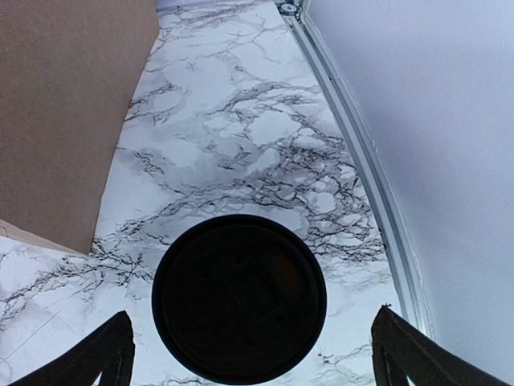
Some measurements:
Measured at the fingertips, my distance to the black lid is 2.8 centimetres.
